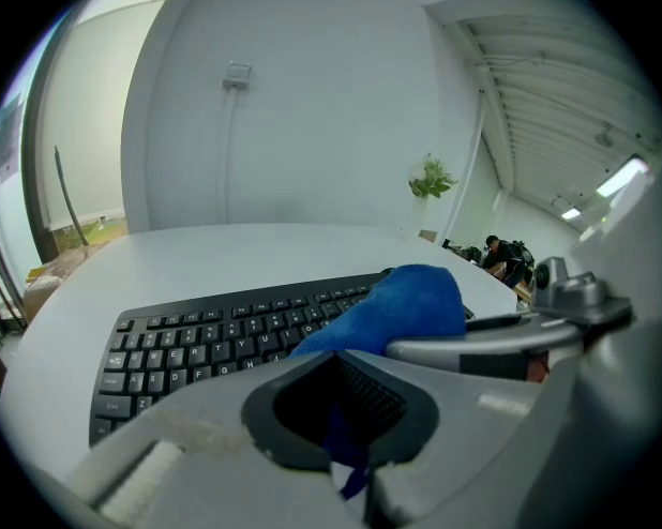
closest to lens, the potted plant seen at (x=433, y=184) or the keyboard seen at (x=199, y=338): The keyboard.
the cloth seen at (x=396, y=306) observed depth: 9.7 centimetres.
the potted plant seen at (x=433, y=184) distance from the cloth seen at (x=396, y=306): 52.6 centimetres.
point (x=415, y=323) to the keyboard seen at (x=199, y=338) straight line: 16.2 centimetres.
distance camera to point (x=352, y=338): 10.9 centimetres.
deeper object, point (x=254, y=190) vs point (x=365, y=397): Point (x=254, y=190).
